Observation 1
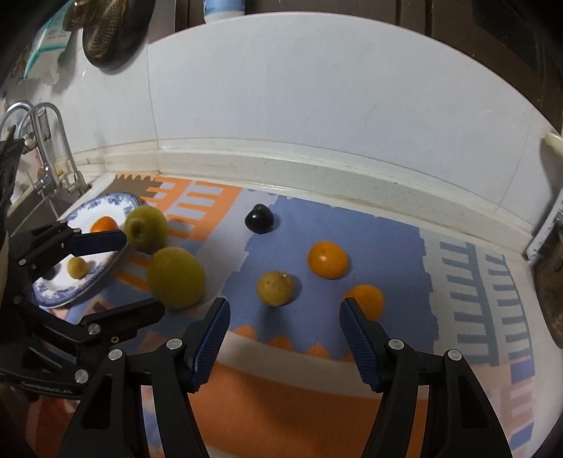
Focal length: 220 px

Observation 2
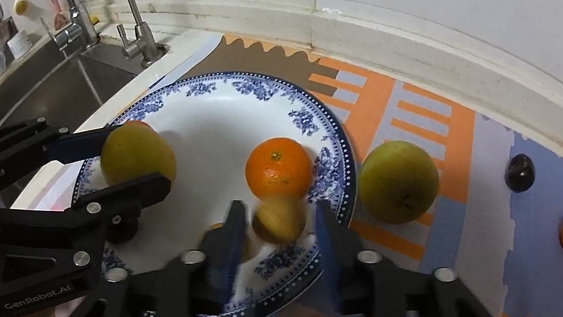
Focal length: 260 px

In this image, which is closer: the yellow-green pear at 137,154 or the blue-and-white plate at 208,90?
yellow-green pear
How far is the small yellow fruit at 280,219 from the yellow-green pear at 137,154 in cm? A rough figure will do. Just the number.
9
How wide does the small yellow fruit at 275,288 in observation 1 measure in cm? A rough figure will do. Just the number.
3
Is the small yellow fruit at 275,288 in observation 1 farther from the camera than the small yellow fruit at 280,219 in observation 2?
yes
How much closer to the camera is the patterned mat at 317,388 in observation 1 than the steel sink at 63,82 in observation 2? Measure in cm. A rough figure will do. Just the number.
24
